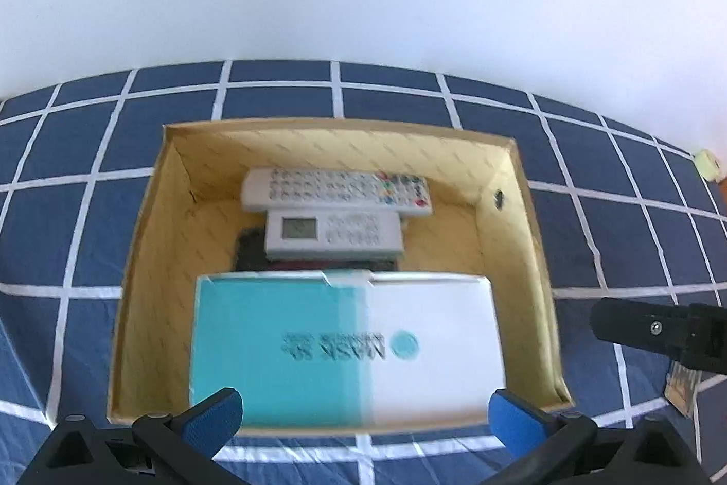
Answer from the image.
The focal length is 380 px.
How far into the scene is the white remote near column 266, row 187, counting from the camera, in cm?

About 33.0 cm.

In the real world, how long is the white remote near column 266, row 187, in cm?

About 17.7 cm.

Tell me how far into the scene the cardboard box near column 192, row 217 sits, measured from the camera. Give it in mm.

About 360 mm.

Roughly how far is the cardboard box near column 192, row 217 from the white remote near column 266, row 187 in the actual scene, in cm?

About 9.4 cm.

